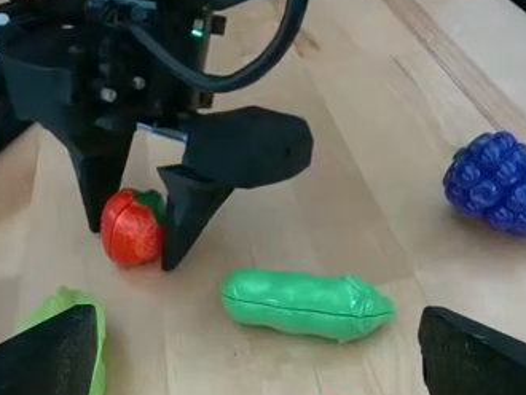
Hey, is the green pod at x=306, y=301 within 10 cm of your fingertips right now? No.
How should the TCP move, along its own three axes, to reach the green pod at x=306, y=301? 3.5 cm to the right, 5.9 cm down, 13.2 cm forward.
